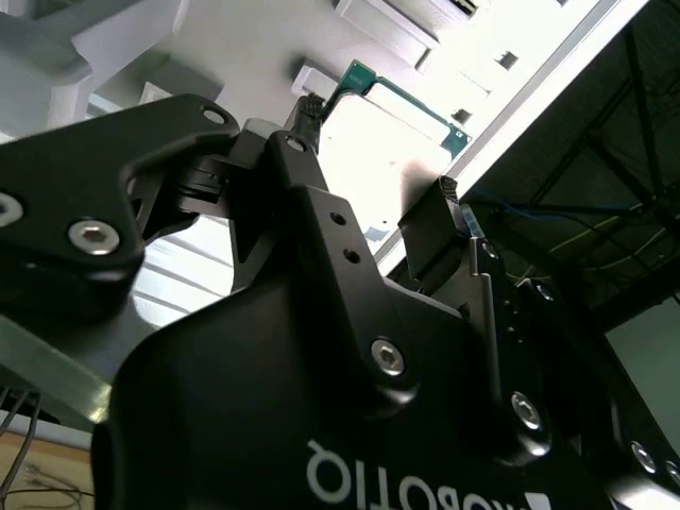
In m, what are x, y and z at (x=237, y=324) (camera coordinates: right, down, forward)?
(-0.017, 0.012, 0.070)

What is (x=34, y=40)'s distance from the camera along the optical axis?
0.11 meters

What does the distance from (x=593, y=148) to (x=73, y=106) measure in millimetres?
1277

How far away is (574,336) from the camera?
4.33 inches

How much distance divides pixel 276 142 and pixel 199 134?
2.0cm

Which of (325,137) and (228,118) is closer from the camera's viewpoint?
(228,118)

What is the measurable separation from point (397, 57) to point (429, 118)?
4.36 inches

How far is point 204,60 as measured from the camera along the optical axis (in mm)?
242

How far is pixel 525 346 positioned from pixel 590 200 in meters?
1.39

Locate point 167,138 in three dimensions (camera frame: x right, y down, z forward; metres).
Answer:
(-0.037, -0.025, 0.091)

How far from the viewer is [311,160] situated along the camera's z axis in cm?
11.0

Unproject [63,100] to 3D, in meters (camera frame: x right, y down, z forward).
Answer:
(-0.077, -0.043, 0.117)

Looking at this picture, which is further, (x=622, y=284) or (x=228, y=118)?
(x=622, y=284)

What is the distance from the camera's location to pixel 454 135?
0.15m

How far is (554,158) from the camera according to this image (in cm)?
117.5

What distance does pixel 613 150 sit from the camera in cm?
115.4

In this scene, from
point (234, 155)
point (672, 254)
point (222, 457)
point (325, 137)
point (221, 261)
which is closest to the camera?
point (222, 457)

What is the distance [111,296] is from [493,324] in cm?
7.5

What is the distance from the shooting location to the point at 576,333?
112 millimetres

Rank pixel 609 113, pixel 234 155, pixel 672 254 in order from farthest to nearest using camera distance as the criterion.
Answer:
pixel 672 254
pixel 609 113
pixel 234 155

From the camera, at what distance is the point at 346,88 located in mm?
139

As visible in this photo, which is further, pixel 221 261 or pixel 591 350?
pixel 221 261

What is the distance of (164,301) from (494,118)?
0.31 meters
